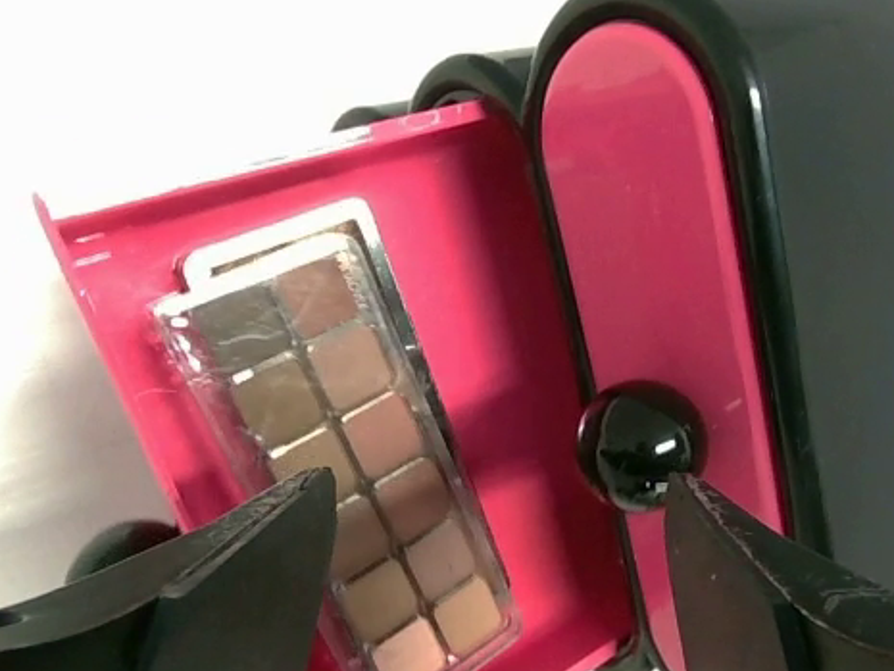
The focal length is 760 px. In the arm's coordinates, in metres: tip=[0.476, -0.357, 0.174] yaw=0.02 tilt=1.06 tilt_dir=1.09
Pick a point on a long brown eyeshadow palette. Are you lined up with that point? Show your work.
Long brown eyeshadow palette: at (293, 347)
Going straight down, the gripper lands at: (360, 465)
Offset right in the image ≈ -0.018 m
Offset up in the image ≈ 0.029 m
Image right, in the arm's axes = (cos(yaw), sin(yaw)) = (cos(0.02), sin(0.02)) = (1.000, 0.020)
Image up, in the arm's axes = (-sin(yaw), cos(yaw)) = (-0.020, 1.000)
Move = offset right × image right + offset up × image up = -0.018 × (1.000, 0.020) + 0.029 × (-0.020, 1.000) = (-0.019, 0.029) m
Goal = tip + move = (0.476, -0.357) + (-0.019, 0.029) = (0.457, -0.328) m
Length of the move = √((-0.019)² + 0.029²) = 0.035 m
Lined up (within 0.02 m)? 0.035 ≥ 0.02, so no
